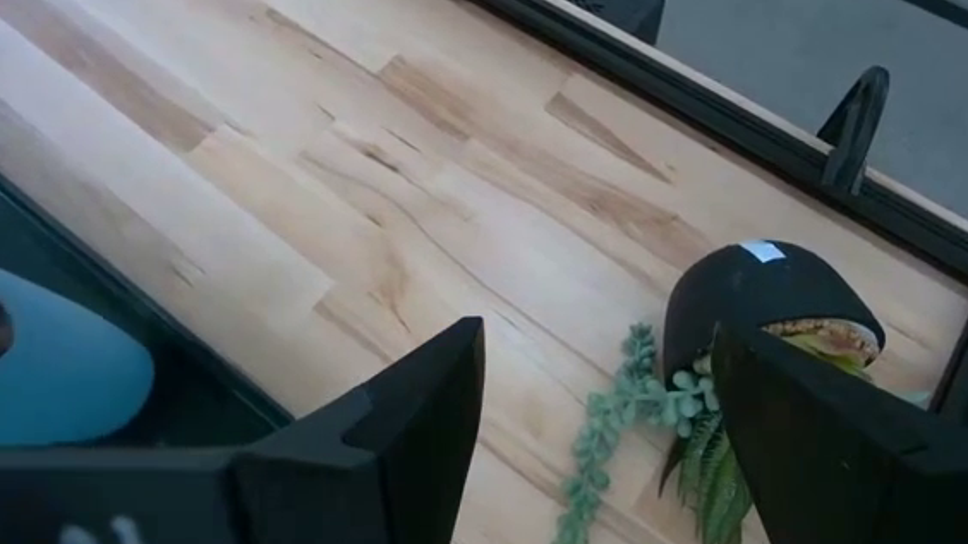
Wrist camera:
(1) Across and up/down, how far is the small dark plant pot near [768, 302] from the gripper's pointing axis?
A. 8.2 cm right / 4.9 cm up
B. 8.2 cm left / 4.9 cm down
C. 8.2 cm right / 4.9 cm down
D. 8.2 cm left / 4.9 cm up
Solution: C
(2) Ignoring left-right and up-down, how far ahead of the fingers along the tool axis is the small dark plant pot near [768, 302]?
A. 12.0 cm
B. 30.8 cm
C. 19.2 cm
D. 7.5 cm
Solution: A
